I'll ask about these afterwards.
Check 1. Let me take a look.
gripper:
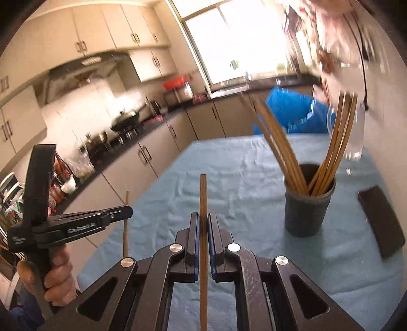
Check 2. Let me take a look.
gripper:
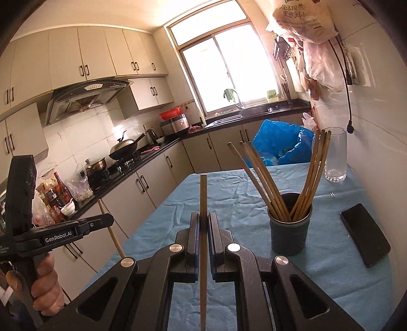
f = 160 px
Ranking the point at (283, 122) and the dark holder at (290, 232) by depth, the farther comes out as the point at (283, 122).
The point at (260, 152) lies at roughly 76.5 centimetres from the camera.
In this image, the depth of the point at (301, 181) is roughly 41.6 centimetres.
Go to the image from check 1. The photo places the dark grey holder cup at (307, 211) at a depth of 17.2 centimetres.
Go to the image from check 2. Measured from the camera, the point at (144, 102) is 161.9 centimetres away.
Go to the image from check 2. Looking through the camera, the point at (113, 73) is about 113.5 centimetres away.
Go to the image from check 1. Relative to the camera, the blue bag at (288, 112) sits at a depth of 64.0 centimetres.
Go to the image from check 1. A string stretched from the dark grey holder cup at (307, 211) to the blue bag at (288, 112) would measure 65.9 centimetres.
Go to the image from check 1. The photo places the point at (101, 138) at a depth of 102.7 centimetres.
